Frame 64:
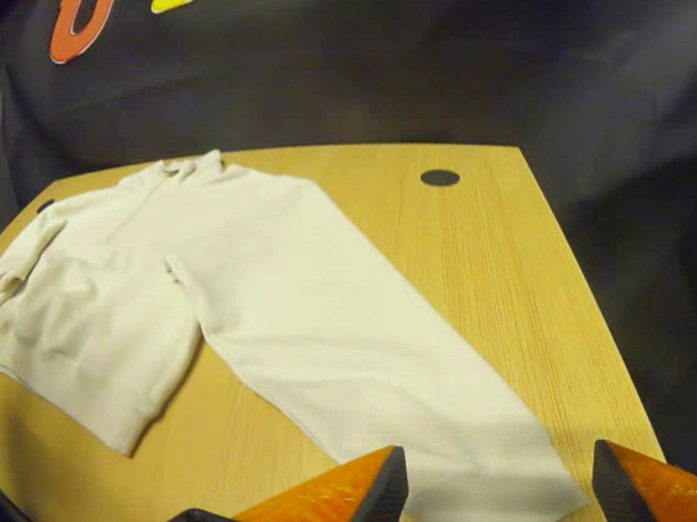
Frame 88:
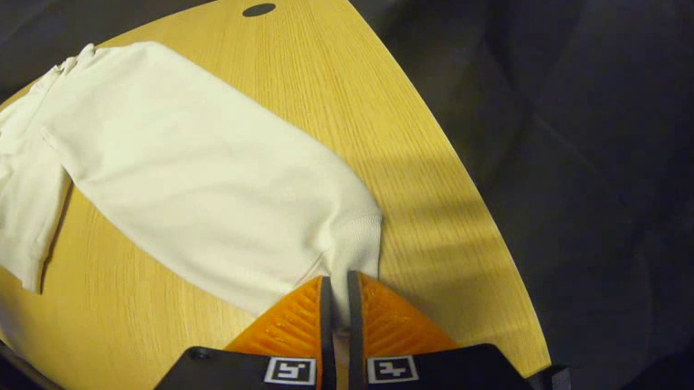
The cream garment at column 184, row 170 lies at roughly 19.4 centimeters from the camera.
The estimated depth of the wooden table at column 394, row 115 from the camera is 20.5 centimeters.
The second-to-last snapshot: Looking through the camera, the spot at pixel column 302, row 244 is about 40.7 centimeters away.
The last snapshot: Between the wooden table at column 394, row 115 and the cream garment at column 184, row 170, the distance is 16.4 centimeters.
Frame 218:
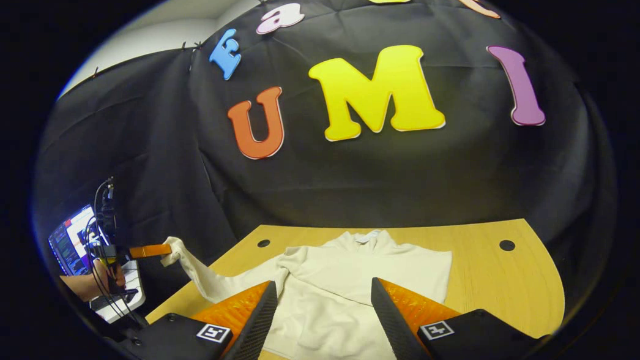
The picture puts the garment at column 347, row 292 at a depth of 34.5 centimeters.
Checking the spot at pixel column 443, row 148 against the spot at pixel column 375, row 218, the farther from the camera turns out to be the spot at pixel column 375, row 218.
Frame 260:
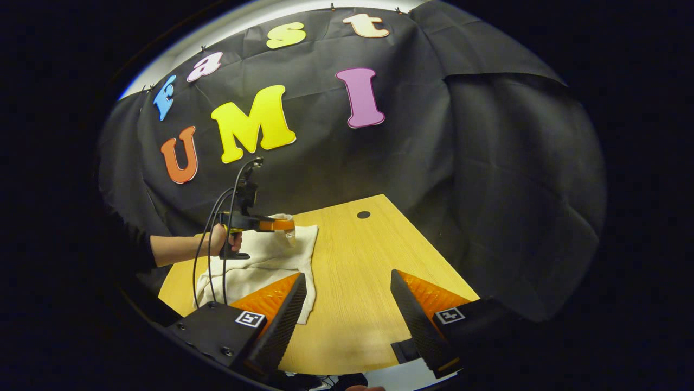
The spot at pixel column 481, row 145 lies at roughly 50.2 centimeters from the camera.
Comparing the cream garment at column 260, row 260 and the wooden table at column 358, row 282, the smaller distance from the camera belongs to the wooden table.
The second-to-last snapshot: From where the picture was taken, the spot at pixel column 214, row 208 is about 98.0 centimeters away.
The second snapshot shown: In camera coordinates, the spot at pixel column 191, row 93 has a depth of 23.7 centimeters.
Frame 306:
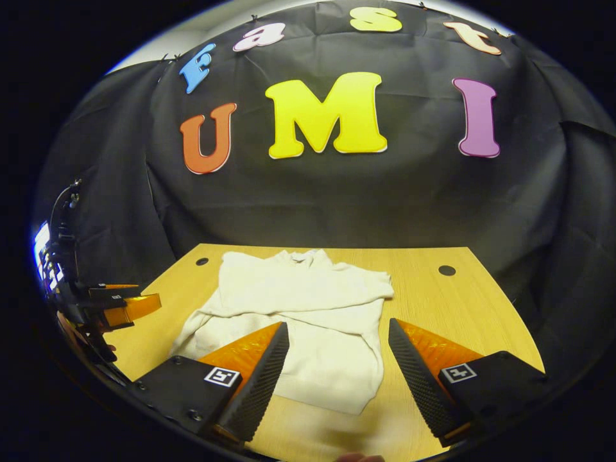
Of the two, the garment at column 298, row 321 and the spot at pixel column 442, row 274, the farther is the spot at pixel column 442, row 274.
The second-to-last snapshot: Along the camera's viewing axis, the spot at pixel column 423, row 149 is 70.0 centimeters out.
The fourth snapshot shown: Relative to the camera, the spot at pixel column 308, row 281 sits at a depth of 38.8 centimeters.
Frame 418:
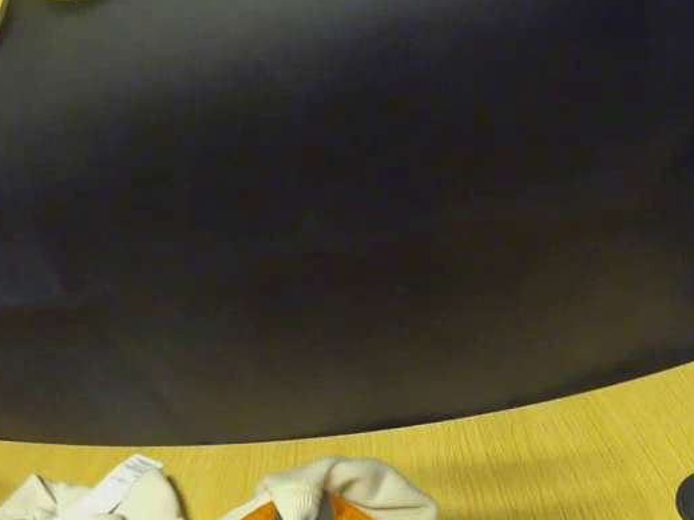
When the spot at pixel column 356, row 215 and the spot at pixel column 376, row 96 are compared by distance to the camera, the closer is the spot at pixel column 376, row 96.
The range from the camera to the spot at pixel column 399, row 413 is 27.9 centimeters.
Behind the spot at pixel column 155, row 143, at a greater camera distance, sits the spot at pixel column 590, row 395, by 9.6 centimeters.
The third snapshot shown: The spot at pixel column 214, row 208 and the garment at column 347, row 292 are 91.6 centimeters apart.
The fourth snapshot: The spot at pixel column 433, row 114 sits 62.5 centimeters from the camera.
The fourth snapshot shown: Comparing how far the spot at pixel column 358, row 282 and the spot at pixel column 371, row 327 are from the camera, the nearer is the spot at pixel column 371, row 327.
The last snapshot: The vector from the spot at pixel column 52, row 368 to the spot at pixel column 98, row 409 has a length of 5.4 centimeters.
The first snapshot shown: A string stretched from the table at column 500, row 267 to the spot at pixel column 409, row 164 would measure 28.1 centimeters.
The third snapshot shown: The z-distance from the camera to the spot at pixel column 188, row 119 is 89.4 centimeters.
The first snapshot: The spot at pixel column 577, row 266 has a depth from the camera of 32.2 centimeters.
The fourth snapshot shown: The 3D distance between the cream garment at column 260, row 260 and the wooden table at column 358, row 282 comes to 31.3 centimeters.
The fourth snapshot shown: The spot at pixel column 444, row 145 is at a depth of 67.5 centimeters.
